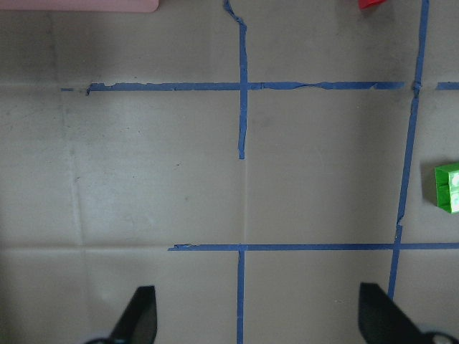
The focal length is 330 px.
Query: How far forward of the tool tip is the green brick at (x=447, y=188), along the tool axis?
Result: 30.3 centimeters
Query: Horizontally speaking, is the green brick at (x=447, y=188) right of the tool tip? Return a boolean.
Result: True
